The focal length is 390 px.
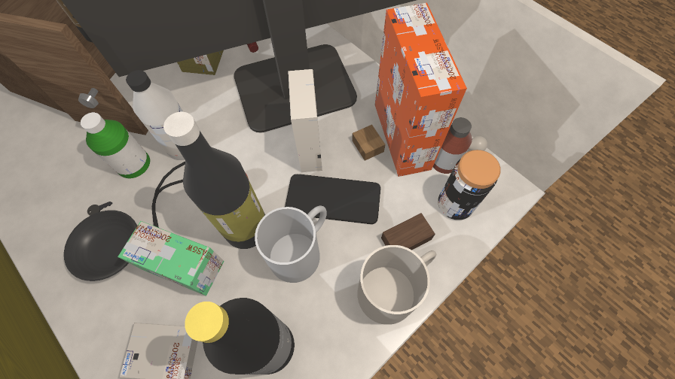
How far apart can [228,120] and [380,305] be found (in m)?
0.446

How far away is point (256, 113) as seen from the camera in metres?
0.748

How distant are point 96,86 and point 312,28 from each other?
17.63 inches

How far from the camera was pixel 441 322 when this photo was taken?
1367 millimetres

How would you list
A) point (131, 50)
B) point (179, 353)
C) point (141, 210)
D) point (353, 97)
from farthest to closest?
point (353, 97)
point (141, 210)
point (131, 50)
point (179, 353)

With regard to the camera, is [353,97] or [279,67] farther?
[353,97]

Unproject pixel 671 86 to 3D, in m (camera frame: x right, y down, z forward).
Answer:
(1.549, -0.480, 1.805)

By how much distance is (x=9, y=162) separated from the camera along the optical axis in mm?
720

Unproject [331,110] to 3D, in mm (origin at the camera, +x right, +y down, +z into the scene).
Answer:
(-11, -153, 752)

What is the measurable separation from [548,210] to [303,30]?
4.344 ft

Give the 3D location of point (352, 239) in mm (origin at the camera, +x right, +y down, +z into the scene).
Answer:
(26, 83, 648)

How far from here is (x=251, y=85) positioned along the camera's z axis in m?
0.778

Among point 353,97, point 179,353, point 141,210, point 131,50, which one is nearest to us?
point 179,353

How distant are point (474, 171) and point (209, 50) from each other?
0.458 m

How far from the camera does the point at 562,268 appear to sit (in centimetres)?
144.5

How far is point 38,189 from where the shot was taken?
0.695 meters

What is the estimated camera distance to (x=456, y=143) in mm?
621

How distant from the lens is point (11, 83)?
2.426ft

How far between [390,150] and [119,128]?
1.502 ft

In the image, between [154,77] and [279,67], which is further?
[154,77]

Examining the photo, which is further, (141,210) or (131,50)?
(141,210)

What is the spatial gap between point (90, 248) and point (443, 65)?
620 mm

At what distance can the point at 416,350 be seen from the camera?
133.0cm
